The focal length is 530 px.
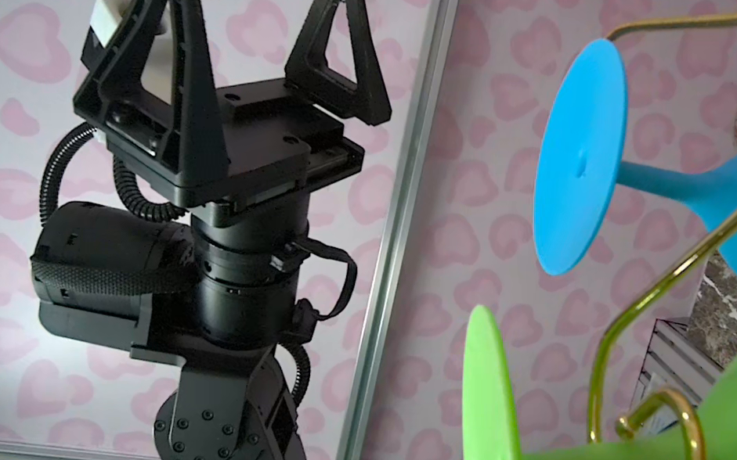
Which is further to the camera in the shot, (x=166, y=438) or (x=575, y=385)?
(x=575, y=385)

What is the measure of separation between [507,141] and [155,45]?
464 mm

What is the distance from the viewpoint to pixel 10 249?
27.96 inches

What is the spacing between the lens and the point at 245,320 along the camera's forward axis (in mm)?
330

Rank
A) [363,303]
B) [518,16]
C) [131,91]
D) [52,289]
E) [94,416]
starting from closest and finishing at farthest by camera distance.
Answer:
[131,91]
[52,289]
[518,16]
[363,303]
[94,416]

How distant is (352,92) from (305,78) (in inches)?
1.12

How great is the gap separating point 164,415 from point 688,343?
1.866 ft

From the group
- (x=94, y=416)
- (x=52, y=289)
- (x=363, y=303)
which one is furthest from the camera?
(x=94, y=416)

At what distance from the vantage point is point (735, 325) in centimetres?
49.8

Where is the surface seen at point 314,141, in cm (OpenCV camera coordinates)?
(-2.5, -4.5, 31.2)

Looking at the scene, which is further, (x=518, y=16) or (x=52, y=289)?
(x=518, y=16)

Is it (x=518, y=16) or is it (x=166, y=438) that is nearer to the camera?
(x=166, y=438)

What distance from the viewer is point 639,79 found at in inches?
23.91

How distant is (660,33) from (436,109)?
0.970ft

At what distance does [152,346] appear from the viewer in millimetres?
332

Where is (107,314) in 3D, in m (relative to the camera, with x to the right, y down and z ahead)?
(-0.133, 0.043, 0.335)

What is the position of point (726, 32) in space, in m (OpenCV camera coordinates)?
(0.452, -0.239, 0.584)

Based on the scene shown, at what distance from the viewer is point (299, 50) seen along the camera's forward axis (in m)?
0.323

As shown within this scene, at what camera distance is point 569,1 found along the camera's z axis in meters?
0.598

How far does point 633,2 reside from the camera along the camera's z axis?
1.935 ft

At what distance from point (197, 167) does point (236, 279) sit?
3.57 inches

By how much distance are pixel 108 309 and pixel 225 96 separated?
12.6 cm

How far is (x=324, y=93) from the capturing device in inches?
12.91
